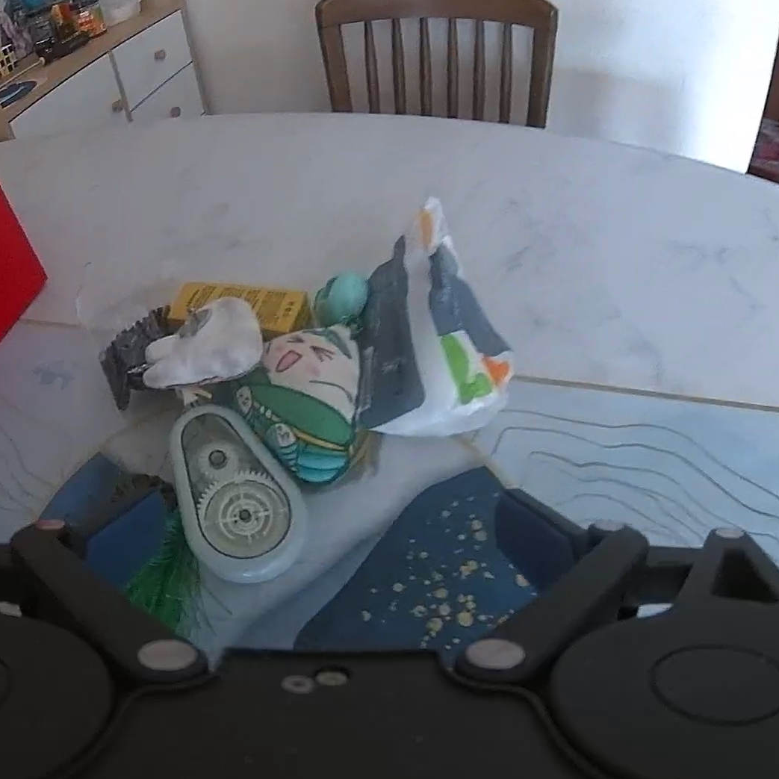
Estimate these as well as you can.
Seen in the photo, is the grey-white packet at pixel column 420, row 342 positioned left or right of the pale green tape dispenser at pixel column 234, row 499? right
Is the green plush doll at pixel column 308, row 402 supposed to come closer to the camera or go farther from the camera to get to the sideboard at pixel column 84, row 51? farther
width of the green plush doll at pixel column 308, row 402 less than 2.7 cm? no
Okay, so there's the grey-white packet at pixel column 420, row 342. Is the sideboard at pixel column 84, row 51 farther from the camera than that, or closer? farther
